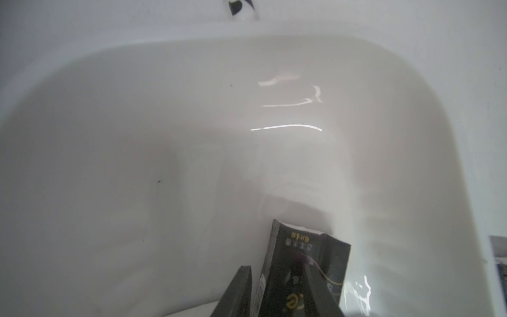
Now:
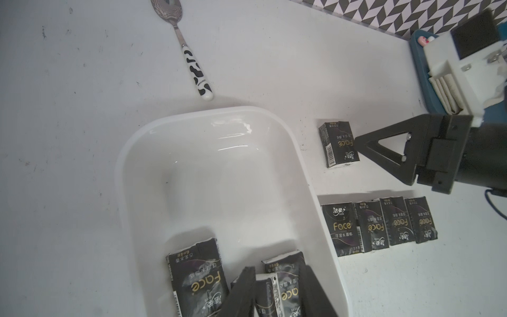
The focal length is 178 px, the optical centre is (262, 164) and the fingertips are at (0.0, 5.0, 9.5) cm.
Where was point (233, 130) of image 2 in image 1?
[291, 90]
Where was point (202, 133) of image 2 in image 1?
[225, 88]
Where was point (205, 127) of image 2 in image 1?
[230, 73]
